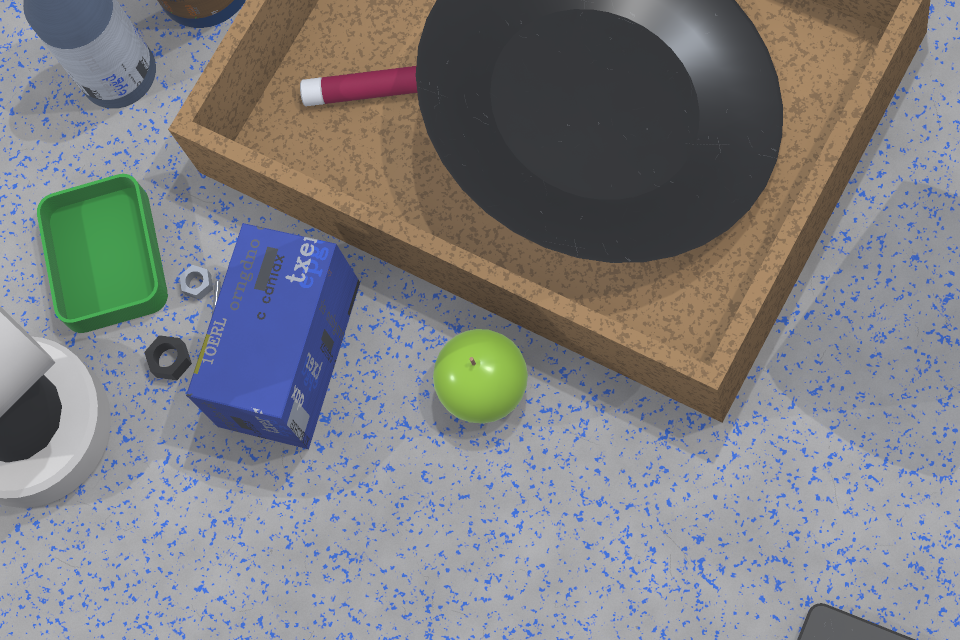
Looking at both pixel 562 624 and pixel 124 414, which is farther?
pixel 124 414

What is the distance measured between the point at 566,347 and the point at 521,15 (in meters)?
0.22

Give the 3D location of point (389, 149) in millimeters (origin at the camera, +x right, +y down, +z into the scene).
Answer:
(-61, -116, 1427)

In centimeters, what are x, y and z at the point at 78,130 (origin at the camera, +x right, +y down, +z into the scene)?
(-28.0, -13.2, 147.1)

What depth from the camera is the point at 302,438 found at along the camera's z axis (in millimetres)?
1353

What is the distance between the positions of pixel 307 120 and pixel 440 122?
141mm

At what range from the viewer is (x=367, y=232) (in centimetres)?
135.5

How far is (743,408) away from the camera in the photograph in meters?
1.34

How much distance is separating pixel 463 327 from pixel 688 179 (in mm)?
176

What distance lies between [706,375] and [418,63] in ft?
0.91

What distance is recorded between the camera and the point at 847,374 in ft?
4.38

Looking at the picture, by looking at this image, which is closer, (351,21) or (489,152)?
(489,152)

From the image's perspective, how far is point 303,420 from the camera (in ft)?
4.42

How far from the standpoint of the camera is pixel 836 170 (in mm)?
1311

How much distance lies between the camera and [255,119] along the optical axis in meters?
1.45

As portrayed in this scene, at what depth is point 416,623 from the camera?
1326 millimetres

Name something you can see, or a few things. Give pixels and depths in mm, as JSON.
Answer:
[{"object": "nut", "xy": [162, 347], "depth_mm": 1402}, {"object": "tray", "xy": [101, 253], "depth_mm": 1435}]
